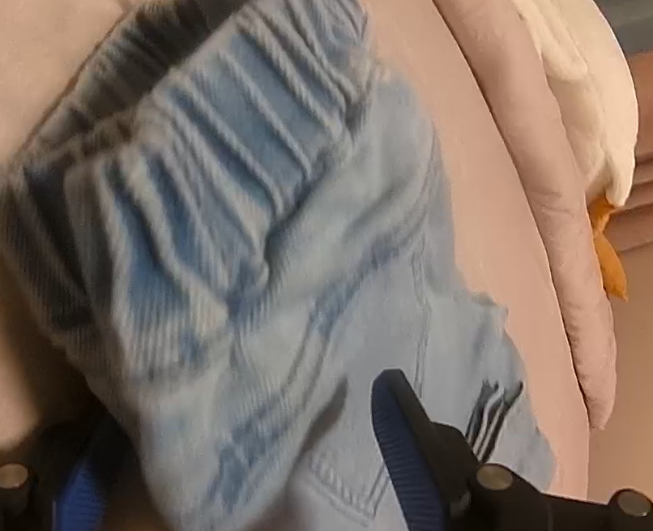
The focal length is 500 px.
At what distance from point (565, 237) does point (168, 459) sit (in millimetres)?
687

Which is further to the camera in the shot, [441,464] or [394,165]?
[394,165]

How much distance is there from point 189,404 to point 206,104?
0.06 metres

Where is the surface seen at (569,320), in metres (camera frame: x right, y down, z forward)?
(0.406, 0.092, 0.749)

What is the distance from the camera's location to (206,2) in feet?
0.38

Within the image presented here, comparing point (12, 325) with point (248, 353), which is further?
point (248, 353)

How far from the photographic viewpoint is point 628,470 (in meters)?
1.14

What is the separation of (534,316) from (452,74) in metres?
0.28

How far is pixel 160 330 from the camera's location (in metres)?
0.08

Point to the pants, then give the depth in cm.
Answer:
[258,227], 10.2 cm

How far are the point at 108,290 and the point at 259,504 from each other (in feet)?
0.22

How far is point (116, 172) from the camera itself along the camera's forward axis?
2.94 inches

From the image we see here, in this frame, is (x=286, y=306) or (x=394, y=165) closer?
(x=286, y=306)

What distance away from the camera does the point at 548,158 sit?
58.4cm

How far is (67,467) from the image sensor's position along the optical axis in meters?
0.07

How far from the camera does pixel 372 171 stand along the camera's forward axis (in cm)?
13.4

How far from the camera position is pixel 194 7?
0.383 ft

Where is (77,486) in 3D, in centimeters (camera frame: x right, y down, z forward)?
(-4.2, 3.9, 7.2)
